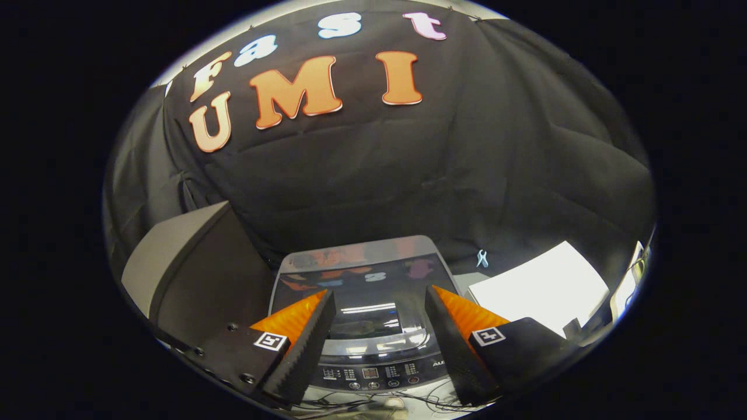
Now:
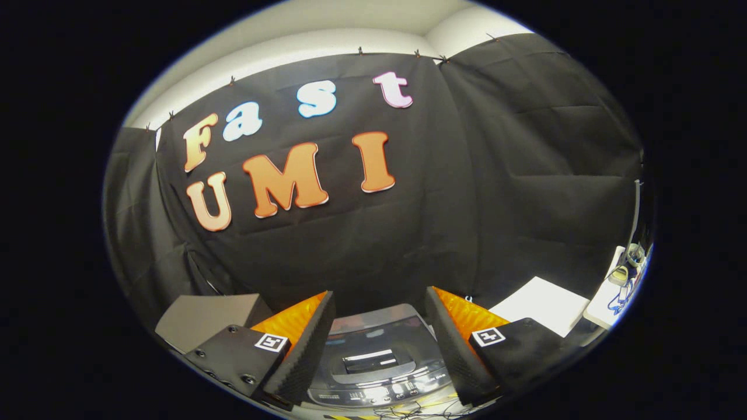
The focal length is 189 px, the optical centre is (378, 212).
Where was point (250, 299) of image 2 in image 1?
[218, 206]
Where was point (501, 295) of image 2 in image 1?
[519, 257]
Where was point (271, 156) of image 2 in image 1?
[281, 70]
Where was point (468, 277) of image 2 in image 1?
[488, 227]
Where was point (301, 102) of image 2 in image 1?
[322, 28]
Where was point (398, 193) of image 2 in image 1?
[424, 112]
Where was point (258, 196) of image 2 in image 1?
[262, 107]
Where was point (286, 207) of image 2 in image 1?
[291, 116]
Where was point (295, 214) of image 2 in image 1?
[301, 124]
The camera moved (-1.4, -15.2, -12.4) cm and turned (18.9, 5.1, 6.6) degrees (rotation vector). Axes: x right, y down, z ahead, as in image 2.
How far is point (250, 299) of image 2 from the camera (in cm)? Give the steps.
In image 1: (218, 206)
Lens distortion: too large to triangulate
Depth by eye ≈ 35.6 cm
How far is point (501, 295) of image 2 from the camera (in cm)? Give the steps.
In image 1: (519, 257)
Lens distortion: too large to triangulate
Depth by eye ≈ 97.3 cm
